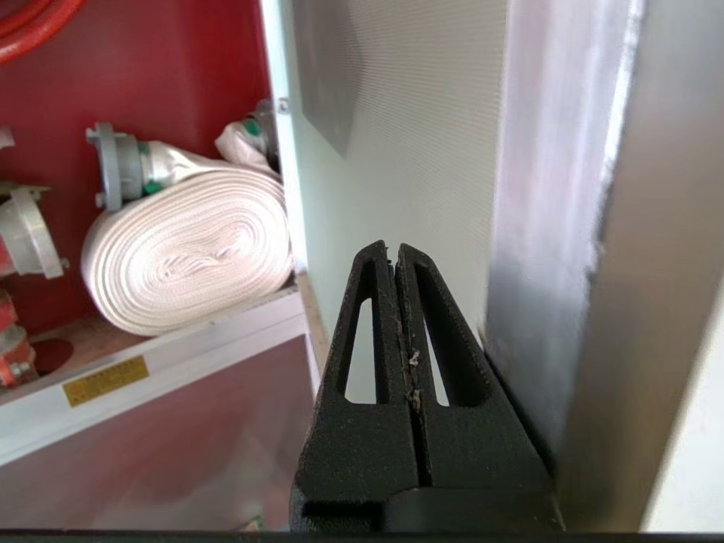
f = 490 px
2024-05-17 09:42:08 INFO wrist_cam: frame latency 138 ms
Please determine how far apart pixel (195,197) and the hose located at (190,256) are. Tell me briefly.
Roughly 0.079 m in a straight line.
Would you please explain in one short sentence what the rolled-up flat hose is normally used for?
It is normally used to carry water for putting out fires.
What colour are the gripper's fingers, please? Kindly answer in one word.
Black
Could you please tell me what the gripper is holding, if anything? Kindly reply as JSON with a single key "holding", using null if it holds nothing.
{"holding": null}
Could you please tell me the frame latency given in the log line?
138 ms
